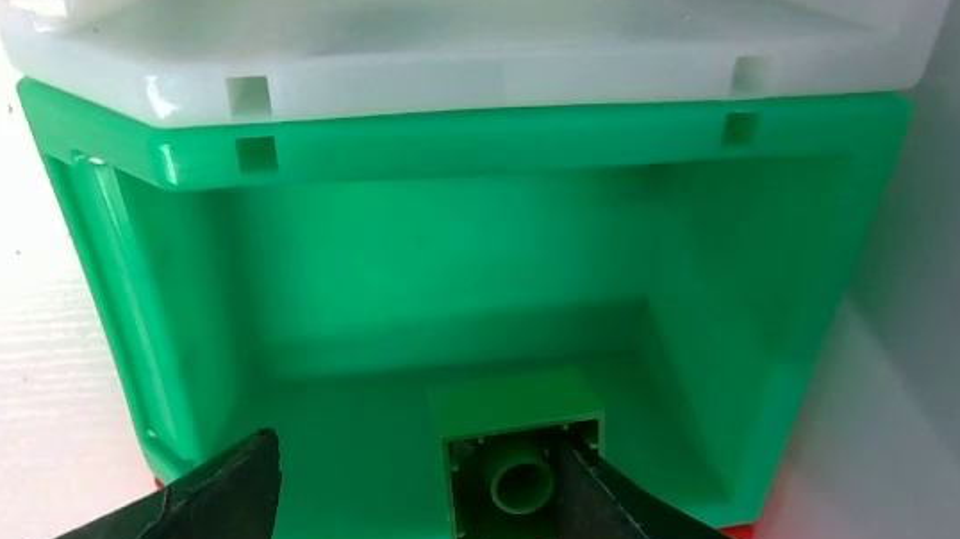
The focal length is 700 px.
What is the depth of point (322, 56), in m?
0.118
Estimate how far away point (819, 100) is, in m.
0.132
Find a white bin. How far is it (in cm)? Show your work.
Location: (181, 29)
Opposite edges: (2, 31), (937, 31)
Size in pixels = 937 − 2 = 935 px
Real size ≈ 18.3 cm
Distance from the camera = focal length × real size / size in pixels = 700 × 18.3 / 935 = 13.7 cm
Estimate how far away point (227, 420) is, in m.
0.224
